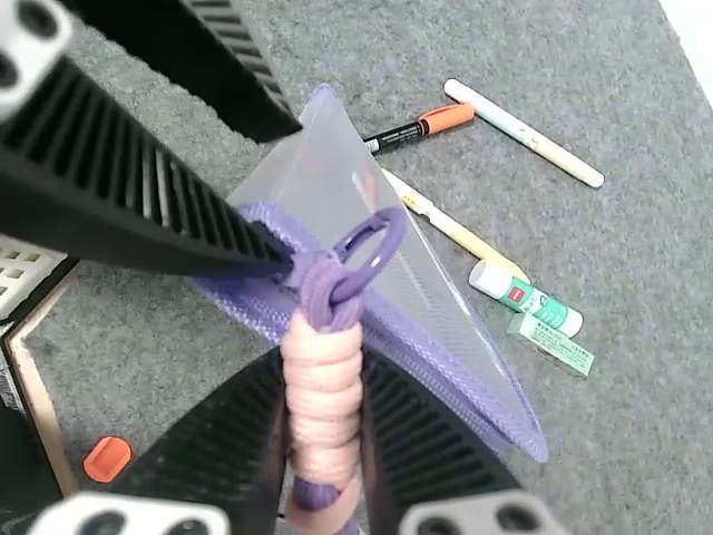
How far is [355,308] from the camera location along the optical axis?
4.41 inches

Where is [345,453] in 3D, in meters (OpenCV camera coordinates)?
(-0.005, 0.041, 0.113)

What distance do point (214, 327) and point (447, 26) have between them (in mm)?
276

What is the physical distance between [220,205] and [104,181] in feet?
0.087

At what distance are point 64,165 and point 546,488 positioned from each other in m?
0.337

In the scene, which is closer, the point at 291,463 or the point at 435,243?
the point at 291,463

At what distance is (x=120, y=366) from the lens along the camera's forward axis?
271mm

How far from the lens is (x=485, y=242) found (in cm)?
35.2

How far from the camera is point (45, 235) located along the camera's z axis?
7.9 centimetres

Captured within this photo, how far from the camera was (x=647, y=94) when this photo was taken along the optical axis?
0.426m

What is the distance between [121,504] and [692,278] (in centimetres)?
44.1

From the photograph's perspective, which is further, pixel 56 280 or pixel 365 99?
pixel 365 99

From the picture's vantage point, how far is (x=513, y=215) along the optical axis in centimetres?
36.3

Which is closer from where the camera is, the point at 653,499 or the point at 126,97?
the point at 126,97

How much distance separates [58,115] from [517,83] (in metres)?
0.369

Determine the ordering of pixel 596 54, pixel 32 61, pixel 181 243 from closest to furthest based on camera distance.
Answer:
pixel 32 61 < pixel 181 243 < pixel 596 54

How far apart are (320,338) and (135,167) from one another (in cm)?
4.9

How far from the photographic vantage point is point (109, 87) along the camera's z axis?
300mm

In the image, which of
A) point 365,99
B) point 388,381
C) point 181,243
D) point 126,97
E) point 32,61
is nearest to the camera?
point 32,61

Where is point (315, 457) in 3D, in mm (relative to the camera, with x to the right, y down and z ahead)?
(-11, 42, 111)

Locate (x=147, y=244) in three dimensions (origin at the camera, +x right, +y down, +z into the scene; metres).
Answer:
(-0.039, -0.004, 0.089)

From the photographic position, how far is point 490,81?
381mm

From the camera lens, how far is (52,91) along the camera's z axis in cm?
7.7
